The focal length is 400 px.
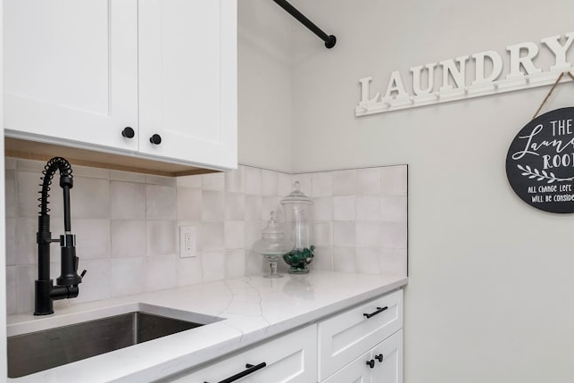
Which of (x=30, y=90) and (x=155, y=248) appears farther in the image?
(x=155, y=248)

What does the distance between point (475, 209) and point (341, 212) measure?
0.66 meters

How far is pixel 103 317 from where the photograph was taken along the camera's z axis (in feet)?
4.05

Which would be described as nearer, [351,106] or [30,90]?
[30,90]

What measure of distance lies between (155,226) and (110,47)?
28.2 inches

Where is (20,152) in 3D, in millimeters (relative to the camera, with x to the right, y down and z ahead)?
(-726, -103, 1127)

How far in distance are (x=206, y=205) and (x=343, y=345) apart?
2.74 feet

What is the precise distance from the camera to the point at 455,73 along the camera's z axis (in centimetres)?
179

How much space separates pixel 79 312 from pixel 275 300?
590 millimetres

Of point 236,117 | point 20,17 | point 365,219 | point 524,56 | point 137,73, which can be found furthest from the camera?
point 365,219

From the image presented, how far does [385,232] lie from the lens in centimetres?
194

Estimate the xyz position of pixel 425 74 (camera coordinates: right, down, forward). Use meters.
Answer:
(0.66, -0.55, 1.89)

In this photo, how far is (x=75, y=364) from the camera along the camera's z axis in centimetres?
75

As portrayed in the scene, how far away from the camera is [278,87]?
2.26 meters

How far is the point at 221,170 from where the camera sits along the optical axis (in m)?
1.35

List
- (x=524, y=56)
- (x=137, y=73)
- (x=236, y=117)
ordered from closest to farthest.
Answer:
1. (x=137, y=73)
2. (x=236, y=117)
3. (x=524, y=56)

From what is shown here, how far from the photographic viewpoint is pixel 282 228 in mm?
1993

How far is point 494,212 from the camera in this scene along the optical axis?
1.67m

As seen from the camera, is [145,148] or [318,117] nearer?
[145,148]

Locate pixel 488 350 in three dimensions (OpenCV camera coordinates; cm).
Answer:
(88, 69, 164)

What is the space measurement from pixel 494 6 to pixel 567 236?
1016 mm

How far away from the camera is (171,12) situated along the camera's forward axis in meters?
1.17

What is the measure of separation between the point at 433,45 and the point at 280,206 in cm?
109
